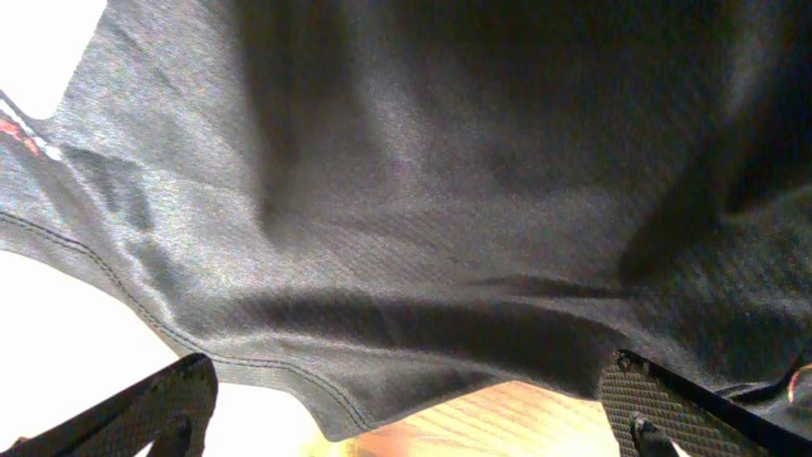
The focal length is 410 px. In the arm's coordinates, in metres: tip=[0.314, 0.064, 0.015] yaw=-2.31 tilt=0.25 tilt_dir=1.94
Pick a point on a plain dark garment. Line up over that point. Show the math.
Plain dark garment: pixel (410, 198)
Where the gripper would land: (418, 284)
Gap right in the picture ≈ -0.003 m
Gap up in the picture ≈ 0.028 m
Picture right, in the arm's axes = (cos(yaw), sin(yaw)) = (cos(-2.31), sin(-2.31)) = (-0.674, -0.739)
Picture up, in the arm's axes = (-sin(yaw), cos(yaw)) = (0.739, -0.674)
Move = gap right × picture right + gap up × picture up = -0.003 × (-0.674, -0.739) + 0.028 × (0.739, -0.674) = (0.023, -0.017) m
New position = tip + move = (0.314, 0.064) + (0.023, -0.017) = (0.337, 0.047) m
Distance to move = √(0.023² + (-0.017)²) = 0.029 m
Lined up before the move (within 0.02 m)? 0.029 ≥ 0.02, so no
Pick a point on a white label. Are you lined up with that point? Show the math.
White label: pixel (46, 26)
Where the gripper would land: (418, 284)
Gap right in the picture ≈ -0.078 m
Gap up in the picture ≈ 0.064 m
Picture right, in the arm's axes = (cos(yaw), sin(yaw)) = (cos(-2.31), sin(-2.31)) = (-0.674, -0.739)
Picture up, in the arm's axes = (-sin(yaw), cos(yaw)) = (0.739, -0.674)
Move = gap right × picture right + gap up × picture up = -0.078 × (-0.674, -0.739) + 0.064 × (0.739, -0.674) = (0.100, 0.015) m
New position = tip + move = (0.314, 0.064) + (0.100, 0.015) = (0.414, 0.079) m
Distance to move = √(0.100² + 0.015²) = 0.101 m
Lined up (within 0.02 m)? 0.101 ≥ 0.02, so no
